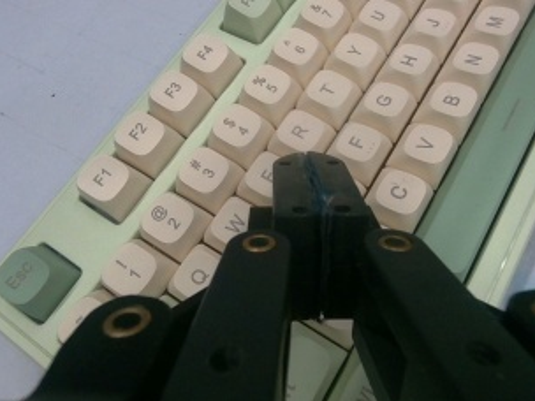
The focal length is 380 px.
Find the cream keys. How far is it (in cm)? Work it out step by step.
Position in the image: (358, 139)
Endpoints: (339, 137), (380, 164)
Apparent size = √((380 − 339)² + (164 − 137)²) = 49 px
True size ≈ 1.6 cm
Distance = focal length × true size / apparent size = 380 × 1.6 / 49 = 12.4 cm
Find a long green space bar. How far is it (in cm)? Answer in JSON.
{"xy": [505, 113], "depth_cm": 12.1}
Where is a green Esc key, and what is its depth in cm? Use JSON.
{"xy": [34, 280], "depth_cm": 11.3}
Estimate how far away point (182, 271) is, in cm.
11.3
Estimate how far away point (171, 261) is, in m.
0.12
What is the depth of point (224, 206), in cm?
11.9
